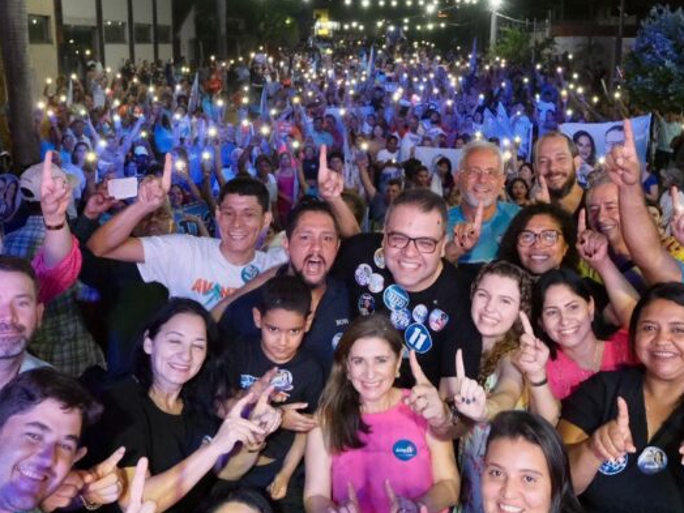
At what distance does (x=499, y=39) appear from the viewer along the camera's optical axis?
41.6 metres

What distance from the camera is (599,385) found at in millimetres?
2868

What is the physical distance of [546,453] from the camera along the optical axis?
2357mm

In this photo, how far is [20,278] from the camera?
9.26 ft

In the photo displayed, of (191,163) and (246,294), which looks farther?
(191,163)

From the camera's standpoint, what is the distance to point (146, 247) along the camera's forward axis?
4393mm

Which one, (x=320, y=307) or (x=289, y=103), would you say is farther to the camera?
(x=289, y=103)

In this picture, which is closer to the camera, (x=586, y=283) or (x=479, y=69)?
(x=586, y=283)

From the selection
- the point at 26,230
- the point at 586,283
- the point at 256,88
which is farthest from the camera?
the point at 256,88

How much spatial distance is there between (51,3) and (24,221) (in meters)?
18.5

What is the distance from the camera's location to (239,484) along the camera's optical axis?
3359 mm

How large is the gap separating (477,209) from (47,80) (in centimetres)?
1910

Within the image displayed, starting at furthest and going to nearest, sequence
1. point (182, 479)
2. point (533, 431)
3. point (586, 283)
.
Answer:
point (586, 283), point (182, 479), point (533, 431)

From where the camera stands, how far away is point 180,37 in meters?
35.4

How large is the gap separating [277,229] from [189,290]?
3.92 metres

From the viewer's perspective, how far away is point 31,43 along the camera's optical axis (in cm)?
2038

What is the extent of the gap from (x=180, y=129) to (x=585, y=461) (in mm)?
10310

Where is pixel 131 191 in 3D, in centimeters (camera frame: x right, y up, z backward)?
(-148, 47, -513)

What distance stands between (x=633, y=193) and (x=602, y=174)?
1.42 meters

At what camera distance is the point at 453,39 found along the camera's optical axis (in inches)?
3036

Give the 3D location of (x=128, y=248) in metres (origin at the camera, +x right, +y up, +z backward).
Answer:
(-1.26, 0.06, -4.35)

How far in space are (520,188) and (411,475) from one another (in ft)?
14.6

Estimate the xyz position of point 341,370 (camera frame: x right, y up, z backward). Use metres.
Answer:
(0.00, -0.51, -3.24)
